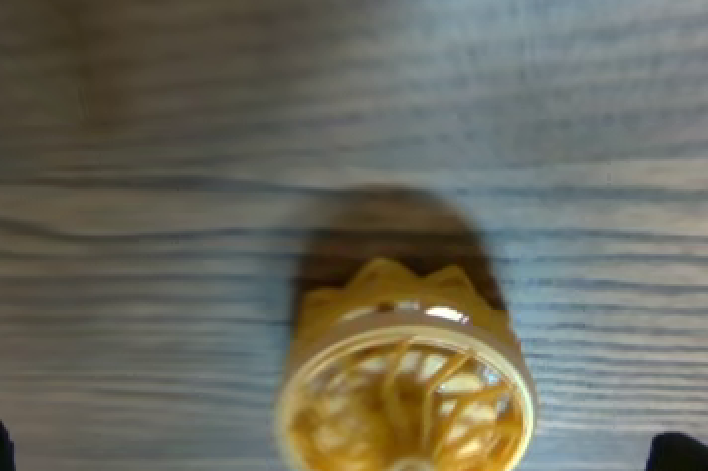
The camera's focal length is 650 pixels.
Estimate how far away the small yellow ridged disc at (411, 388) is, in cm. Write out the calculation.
Actual span ~ 4.7 cm
Endpoints: (287, 377), (533, 399)
Span in pixels = sqrt((533 - 287)**2 + (399 - 377)**2) = 247 px
Depth = focal length * actual span / span in pixels = 650 * 4.7 / 247 = 12.4 cm
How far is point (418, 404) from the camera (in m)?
0.123
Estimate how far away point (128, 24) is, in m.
0.114
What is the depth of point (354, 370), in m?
0.121
